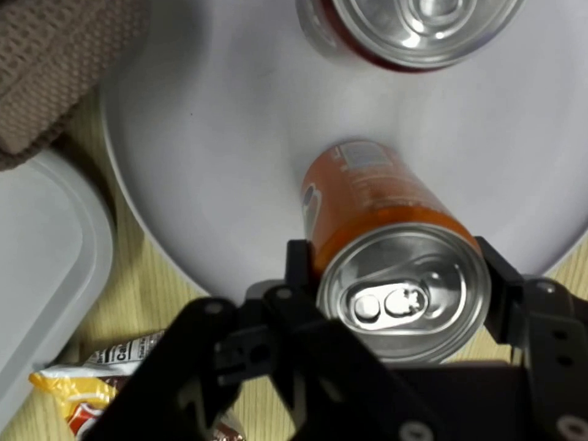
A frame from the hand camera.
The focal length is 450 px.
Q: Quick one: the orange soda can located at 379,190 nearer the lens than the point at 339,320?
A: No.
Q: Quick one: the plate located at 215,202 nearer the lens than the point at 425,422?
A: No.
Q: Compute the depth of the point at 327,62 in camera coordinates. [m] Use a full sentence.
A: The camera sees the point at 327,62 at a depth of 0.213 meters.
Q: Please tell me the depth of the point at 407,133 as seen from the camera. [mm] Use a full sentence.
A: Seen from the camera, the point at 407,133 lies at a depth of 228 millimeters.
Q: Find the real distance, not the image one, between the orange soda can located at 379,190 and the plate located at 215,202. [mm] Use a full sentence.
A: Measured in 3D, the distance from the orange soda can located at 379,190 to the plate located at 215,202 is 107 millimeters.
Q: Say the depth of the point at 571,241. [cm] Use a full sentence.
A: From where the picture was taken, the point at 571,241 is about 24.6 centimeters away.
